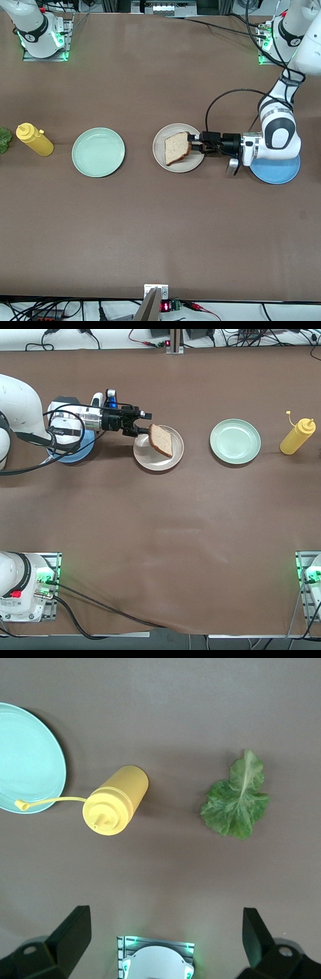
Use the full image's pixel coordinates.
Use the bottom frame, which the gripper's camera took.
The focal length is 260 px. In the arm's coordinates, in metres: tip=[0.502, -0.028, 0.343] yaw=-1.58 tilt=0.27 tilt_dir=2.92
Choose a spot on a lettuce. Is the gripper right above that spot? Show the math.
Lettuce: at (235, 801)
Going straight down, the gripper lands at: (189, 782)
Offset right in the picture ≈ 0.087 m
Offset up in the picture ≈ -0.031 m
Picture right, in the arm's axes = (cos(yaw), sin(yaw)) = (cos(-1.58), sin(-1.58)) = (-0.009, -1.000)
Picture up, in the arm's axes = (-sin(yaw), cos(yaw)) = (1.000, -0.009)
Move = offset right × picture right + offset up × picture up = 0.087 × (-0.009, -1.000) + (-0.031) × (1.000, -0.009) = (-0.032, -0.087) m
Goal = tip + move = (0.502, -0.028) + (-0.032, -0.087) = (0.470, -0.115) m
Distance to move = √((-0.032)² + (-0.087)²) = 0.093 m
Lined up (within 0.02 m)? 0.093 ≥ 0.02, so no
